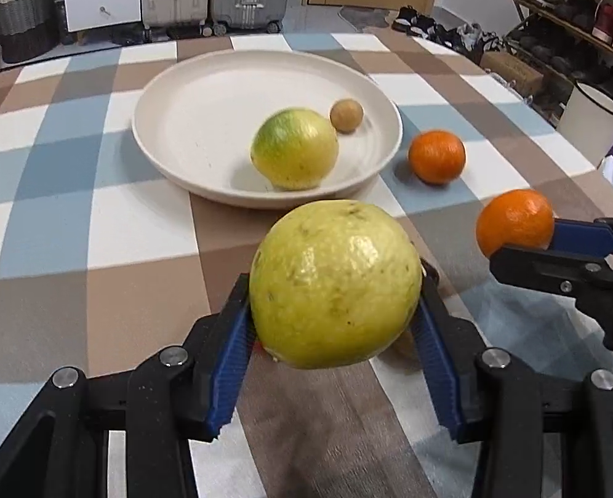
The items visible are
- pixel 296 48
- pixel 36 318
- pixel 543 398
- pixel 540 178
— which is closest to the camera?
pixel 543 398

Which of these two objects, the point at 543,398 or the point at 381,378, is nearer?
the point at 543,398

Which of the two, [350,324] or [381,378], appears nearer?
[350,324]

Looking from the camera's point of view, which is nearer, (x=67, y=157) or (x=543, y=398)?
(x=543, y=398)

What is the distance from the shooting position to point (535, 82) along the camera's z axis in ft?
4.489

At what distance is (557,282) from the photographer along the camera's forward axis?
0.141m

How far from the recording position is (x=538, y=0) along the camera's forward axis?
1247 millimetres

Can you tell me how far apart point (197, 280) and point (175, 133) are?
0.469 ft

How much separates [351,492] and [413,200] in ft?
0.689

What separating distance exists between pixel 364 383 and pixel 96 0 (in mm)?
1908

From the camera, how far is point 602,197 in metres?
0.316

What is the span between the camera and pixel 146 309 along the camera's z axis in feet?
0.655

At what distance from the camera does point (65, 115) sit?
299 millimetres

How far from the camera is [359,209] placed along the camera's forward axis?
0.364 feet

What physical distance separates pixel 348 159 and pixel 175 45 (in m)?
0.295

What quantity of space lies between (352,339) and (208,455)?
0.366 ft

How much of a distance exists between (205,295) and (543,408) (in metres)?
0.182

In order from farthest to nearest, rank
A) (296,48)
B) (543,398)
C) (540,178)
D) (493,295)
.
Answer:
(296,48)
(540,178)
(493,295)
(543,398)

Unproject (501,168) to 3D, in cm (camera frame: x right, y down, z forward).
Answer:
(18.6, -7.2, 32.2)

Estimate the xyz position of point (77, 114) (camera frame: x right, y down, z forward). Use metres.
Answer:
(-0.226, -0.120, 0.303)

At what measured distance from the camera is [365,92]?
0.335m

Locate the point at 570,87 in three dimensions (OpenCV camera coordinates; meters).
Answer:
(1.186, -0.684, 1.280)

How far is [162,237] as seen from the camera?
0.232m
